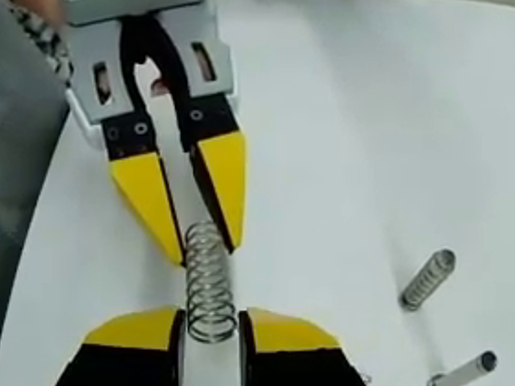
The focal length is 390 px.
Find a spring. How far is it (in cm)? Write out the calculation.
Position in the image: (206, 254)
Edges: (187, 283), (231, 282)
Apparent span = sqrt((231 - 187)**2 + (283 - 282)**2) = 44 px
Actual span ~ 1.6 cm
Depth = focal length * actual span / apparent span = 390 * 1.6 / 44 = 14.2 cm
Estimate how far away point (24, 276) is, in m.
0.243
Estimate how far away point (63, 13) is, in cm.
18.0
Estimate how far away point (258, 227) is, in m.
0.265
